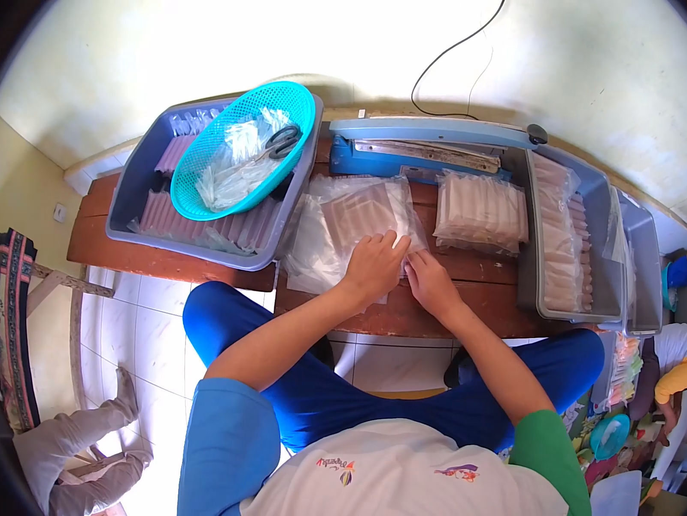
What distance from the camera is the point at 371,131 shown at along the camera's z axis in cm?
45.8

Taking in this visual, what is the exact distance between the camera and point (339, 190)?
1.797 ft

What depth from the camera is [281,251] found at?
1.724 feet

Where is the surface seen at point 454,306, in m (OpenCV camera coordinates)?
(0.186, 0.080, 0.408)

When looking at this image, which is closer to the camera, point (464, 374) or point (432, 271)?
point (432, 271)

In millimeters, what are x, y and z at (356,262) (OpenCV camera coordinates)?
(20, 8, 409)

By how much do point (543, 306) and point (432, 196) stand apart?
32.7cm

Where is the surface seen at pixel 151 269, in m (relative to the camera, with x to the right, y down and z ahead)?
(-0.497, 0.025, 0.548)

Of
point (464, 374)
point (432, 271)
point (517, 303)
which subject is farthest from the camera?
point (464, 374)

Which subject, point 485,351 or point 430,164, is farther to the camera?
point 430,164

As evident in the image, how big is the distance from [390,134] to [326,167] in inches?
6.81

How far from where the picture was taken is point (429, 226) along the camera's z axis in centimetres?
53.3

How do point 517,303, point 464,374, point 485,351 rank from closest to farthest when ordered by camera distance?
point 485,351, point 517,303, point 464,374

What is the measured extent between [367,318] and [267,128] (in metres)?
0.440

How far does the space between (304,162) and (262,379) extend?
335 mm

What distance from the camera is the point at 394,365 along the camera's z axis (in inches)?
29.47

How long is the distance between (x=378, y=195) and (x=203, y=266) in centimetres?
40.8

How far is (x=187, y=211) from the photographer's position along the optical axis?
39.5cm

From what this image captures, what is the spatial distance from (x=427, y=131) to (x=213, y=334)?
49.4cm

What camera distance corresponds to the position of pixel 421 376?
726 mm

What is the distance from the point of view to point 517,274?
19.14 inches

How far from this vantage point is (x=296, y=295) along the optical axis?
1.661 feet

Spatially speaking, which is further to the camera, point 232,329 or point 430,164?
point 430,164
